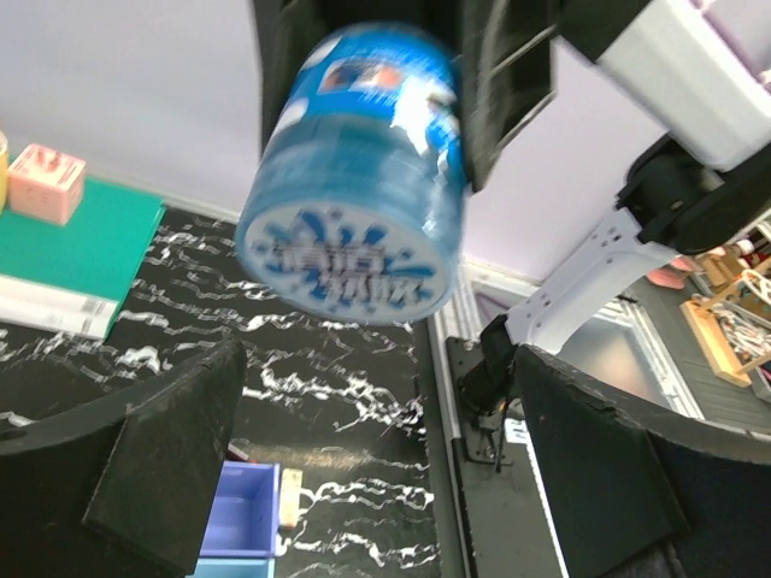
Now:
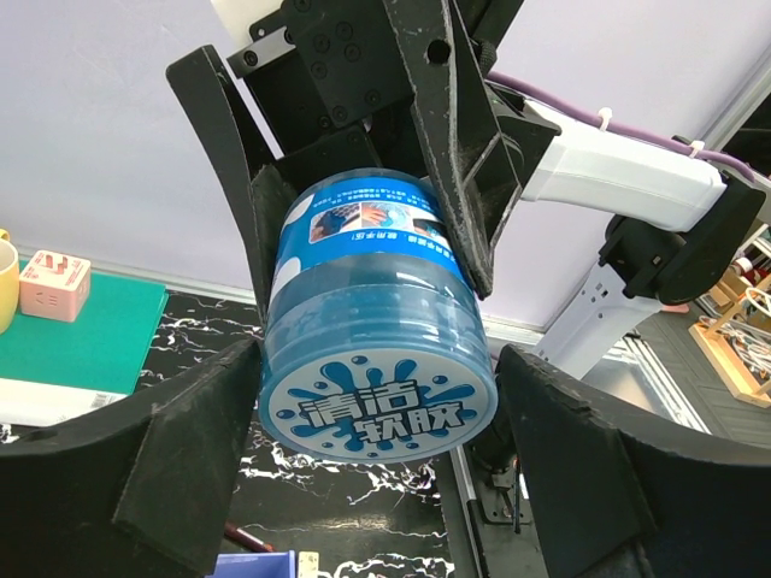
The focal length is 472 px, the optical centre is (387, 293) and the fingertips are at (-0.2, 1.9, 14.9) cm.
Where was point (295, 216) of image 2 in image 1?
[317, 56]
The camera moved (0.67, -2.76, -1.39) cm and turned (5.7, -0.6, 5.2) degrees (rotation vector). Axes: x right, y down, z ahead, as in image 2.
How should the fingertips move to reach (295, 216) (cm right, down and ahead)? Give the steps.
In image 1: (317, 56)
Lens distortion: small
With the camera's turn undone = (317, 56) rotated by (-5.7, 0.6, -5.2) degrees = (307, 119)
Parallax in y = 119 - 216 = -97 px
Pixels from centre = 119 - 293 = -174 px
Depth = (focal length * move down - pixels from centre * move ahead) / parallax = (472 * (-2.76) - (-174) * (-1.39)) / (-97) = (-1302.72 - 241.86) / (-97) = -1544.58 / (-97) = 15.9 cm
Right of the camera = (x - centre x) * depth / focal length = (295 - 387) * 15.9 / 472 = -3.1 cm
Down from the camera = (y - centre y) * depth / focal length = (216 - 293) * 15.9 / 472 = -2.6 cm
From the fingertips = (right, down, depth) - fingertips = (-3.1, -2.6, 15.9) - (-0.2, 1.9, 14.9) = (-2.9, -4.5, 1.0) cm
Is that point where the fingertips would close? no
